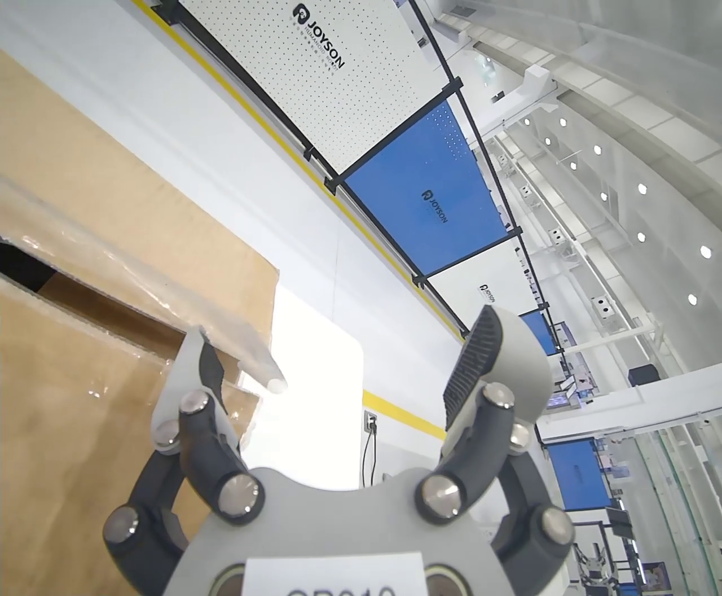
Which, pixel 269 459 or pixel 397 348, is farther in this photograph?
pixel 397 348

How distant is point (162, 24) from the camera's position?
1417 millimetres

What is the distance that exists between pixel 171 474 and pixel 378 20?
89.33 inches

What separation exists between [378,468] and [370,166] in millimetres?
2179

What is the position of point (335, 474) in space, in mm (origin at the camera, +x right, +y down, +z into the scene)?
(-26, 280, 425)

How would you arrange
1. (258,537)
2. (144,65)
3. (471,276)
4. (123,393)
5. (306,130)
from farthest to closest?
(471,276)
(306,130)
(144,65)
(123,393)
(258,537)

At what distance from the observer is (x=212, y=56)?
1.69 m

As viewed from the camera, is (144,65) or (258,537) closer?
(258,537)

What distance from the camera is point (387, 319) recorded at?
2.26m

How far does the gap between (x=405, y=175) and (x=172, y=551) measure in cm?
256.2

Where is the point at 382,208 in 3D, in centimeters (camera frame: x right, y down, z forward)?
(27.7, -82.6, 260.3)

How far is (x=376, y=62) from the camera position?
5.619 ft

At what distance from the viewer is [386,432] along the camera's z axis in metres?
1.64

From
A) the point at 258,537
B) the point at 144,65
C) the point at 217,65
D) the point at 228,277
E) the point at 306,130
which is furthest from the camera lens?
the point at 306,130

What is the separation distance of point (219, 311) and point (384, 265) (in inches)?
98.68

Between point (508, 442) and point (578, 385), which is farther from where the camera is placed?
point (578, 385)

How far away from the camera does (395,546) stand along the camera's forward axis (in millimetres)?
50

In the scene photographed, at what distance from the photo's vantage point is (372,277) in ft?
7.65

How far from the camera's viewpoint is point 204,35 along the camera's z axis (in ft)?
5.30

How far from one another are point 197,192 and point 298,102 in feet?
3.98

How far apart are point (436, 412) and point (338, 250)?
5.228ft

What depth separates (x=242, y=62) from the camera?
1.74 m

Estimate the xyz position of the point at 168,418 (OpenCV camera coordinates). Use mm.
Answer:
(-54, 36, 80)
